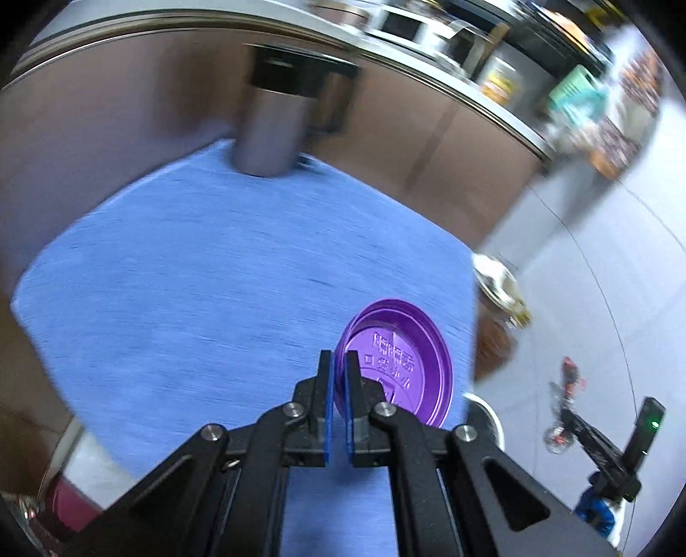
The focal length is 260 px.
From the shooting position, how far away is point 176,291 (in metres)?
0.243

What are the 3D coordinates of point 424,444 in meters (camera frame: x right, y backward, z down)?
(0.023, -0.061, 0.043)

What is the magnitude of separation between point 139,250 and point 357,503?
1.174ft

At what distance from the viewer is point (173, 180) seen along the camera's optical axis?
13.54 inches

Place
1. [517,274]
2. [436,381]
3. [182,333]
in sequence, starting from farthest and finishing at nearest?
[517,274] > [182,333] > [436,381]

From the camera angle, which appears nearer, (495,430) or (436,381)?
(436,381)

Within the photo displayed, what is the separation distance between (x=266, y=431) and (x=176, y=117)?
50.0cm

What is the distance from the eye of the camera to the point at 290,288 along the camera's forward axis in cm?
29.7

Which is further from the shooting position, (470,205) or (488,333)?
(470,205)

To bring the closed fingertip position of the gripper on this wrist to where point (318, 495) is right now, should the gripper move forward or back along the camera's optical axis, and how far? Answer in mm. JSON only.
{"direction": "forward", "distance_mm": 40}

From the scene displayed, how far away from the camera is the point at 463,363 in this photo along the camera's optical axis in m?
0.311

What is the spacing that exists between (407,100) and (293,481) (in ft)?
3.771

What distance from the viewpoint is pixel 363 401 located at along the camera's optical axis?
8.6cm

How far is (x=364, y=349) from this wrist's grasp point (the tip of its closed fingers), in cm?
1.9

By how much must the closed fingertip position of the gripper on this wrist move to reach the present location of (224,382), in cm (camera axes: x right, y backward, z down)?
(-10.2, -7.8, 5.0)

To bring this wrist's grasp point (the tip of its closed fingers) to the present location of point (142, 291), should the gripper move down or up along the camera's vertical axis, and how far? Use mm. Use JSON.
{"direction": "up", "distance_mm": 30}

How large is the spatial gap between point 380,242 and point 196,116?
1.388ft

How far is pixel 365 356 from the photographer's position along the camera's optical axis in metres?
0.141

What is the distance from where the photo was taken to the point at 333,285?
0.321 m

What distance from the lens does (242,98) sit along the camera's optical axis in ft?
1.077

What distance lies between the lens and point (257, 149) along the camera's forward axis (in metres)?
0.384

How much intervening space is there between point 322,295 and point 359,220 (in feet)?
0.585

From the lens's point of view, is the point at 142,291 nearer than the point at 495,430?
Yes

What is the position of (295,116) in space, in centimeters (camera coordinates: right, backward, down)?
(-7.1, -35.9, -27.9)

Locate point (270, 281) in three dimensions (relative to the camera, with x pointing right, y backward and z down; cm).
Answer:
(-7.8, -29.4, -0.7)

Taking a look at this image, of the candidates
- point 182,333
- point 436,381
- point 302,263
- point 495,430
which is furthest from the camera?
point 495,430

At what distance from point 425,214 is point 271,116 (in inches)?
37.10
